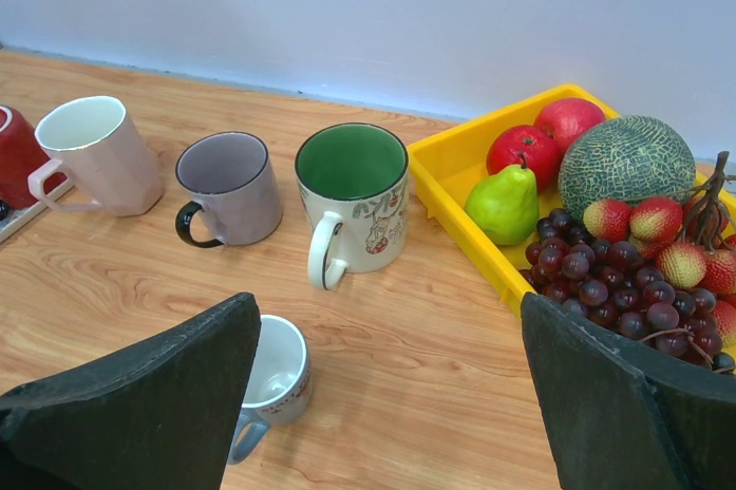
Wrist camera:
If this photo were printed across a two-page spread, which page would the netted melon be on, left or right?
right

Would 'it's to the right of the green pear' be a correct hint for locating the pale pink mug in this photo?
no

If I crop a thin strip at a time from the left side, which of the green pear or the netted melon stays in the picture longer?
the netted melon

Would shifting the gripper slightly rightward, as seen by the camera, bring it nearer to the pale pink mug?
no

